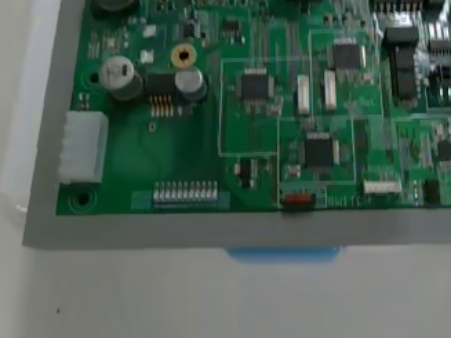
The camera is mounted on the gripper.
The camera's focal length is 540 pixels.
1. Let's figure out how wide the small white connector at (84, 141) is. Measure in centimetres. Leave out the unit.
1.4
2. What's the span of the small white connector at (84, 141) along its longest direction? Measure in centimetres. Leave out the unit.
2.4
3. depth of the small white connector at (84, 141)
Measure in centimetres. Leave out the unit.
18.2
4. How far away does the green circuit board at (426, 120) sit from the point where this was shot? Measure in centimetres. Leave out the unit.
18.7
5. What is the Euclidean distance between the small white connector at (84, 141) and the green circuit board at (426, 120)? Measure in centimetres. Leave out the unit.
11.7
